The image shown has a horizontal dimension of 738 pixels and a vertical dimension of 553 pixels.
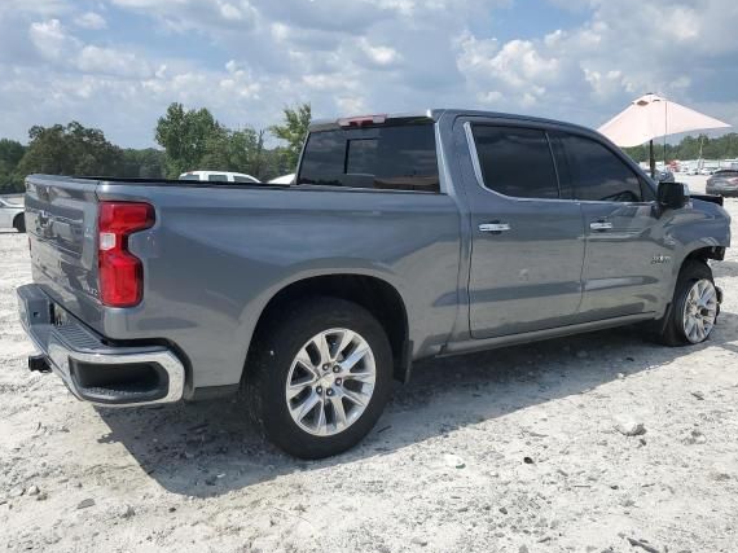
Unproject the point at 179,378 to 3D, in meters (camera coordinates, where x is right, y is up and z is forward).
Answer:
(-0.84, -0.45, 2.92)

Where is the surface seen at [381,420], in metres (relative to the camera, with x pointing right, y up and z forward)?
(0.08, -0.89, 4.05)

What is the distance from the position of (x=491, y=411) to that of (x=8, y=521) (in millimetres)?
2722

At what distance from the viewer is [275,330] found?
3250mm

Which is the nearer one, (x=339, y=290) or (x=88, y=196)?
(x=88, y=196)

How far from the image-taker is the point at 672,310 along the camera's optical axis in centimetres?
558

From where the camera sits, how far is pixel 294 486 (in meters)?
3.21

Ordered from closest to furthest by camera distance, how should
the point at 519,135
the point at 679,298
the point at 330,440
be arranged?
the point at 330,440 < the point at 519,135 < the point at 679,298

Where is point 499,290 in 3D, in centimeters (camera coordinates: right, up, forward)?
(81, -9, 409)

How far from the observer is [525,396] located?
4.48m

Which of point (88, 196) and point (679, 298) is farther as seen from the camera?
point (679, 298)

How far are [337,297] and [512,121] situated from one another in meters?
1.78

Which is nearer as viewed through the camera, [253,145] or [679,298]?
[679,298]

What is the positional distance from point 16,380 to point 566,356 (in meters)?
4.26

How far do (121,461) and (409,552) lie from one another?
1.69m

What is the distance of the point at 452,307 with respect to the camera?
3885mm

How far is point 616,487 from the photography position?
3.22 m

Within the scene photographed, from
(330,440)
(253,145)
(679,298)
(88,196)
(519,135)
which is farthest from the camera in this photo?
(253,145)

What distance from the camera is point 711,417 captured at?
4121 millimetres

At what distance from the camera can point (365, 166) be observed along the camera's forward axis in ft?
14.8

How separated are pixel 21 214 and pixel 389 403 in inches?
733

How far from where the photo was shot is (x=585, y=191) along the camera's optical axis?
4.71 meters

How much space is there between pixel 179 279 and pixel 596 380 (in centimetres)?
328
